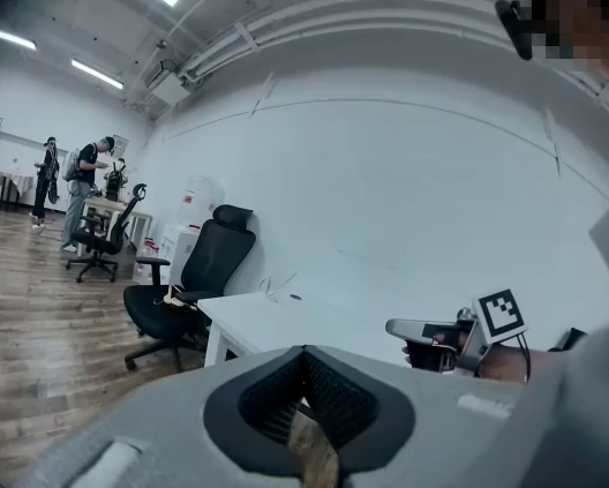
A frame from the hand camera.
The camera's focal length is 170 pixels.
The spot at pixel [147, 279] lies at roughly 1.48 m from the camera.
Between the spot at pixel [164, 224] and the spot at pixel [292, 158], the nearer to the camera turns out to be the spot at pixel [292, 158].
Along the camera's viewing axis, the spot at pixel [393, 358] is 0.50 m out.
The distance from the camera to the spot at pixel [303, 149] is 1.19 m.
